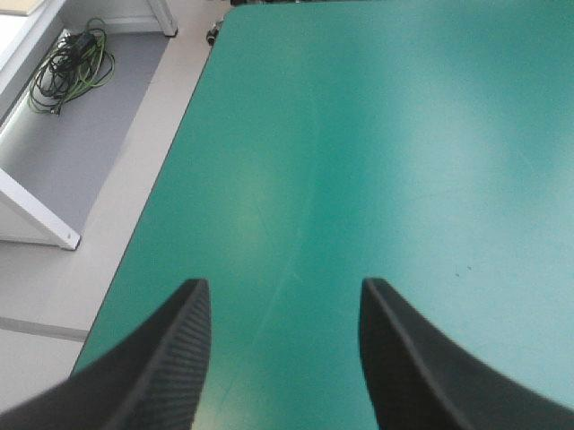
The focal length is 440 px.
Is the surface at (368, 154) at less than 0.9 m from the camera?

yes

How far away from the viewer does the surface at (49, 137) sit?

The surface at (49, 137) sits about 181.0 cm away.

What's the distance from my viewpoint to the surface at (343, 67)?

About 60.4 cm from the camera.

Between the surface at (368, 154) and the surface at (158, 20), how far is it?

roughly 182.3 cm

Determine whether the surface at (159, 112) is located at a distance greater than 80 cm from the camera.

yes

